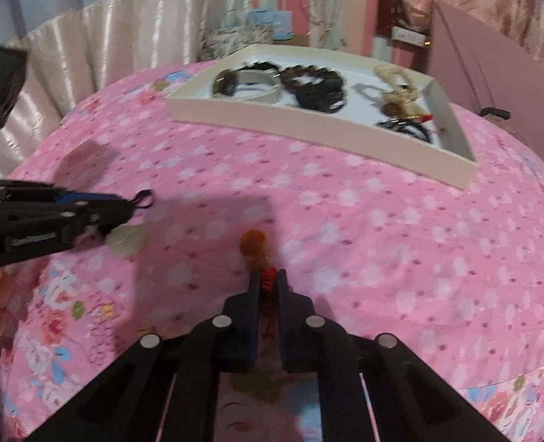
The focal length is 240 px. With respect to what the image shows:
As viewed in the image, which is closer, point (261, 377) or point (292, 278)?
point (261, 377)

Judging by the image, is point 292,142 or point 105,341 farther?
point 292,142

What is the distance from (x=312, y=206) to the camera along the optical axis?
0.536ft

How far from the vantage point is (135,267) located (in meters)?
0.137

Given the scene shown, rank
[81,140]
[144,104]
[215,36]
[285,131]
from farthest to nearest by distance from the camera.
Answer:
[215,36]
[144,104]
[81,140]
[285,131]

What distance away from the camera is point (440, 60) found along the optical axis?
581 mm

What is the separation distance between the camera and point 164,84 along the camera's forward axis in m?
0.302

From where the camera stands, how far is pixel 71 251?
0.472ft

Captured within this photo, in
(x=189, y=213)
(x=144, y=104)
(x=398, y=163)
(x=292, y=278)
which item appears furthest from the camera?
(x=144, y=104)

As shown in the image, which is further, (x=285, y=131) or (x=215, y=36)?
(x=215, y=36)

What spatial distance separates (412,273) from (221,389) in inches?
5.15

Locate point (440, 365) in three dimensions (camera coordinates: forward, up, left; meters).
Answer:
(0.090, -0.085, -0.099)

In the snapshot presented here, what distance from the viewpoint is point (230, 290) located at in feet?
0.423

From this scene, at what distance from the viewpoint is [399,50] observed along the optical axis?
28.31 inches

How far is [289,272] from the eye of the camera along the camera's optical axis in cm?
13.4

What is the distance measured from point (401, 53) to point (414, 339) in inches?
44.75

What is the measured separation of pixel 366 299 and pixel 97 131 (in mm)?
365

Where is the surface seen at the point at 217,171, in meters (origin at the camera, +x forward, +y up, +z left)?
(0.188, 0.041, 0.045)

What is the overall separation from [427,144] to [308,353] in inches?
7.24

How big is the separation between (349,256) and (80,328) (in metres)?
0.187

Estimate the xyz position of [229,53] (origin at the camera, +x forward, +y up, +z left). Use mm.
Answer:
(587, 518, 131)

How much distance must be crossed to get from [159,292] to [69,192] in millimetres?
105

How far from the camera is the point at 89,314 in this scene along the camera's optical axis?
11.4cm
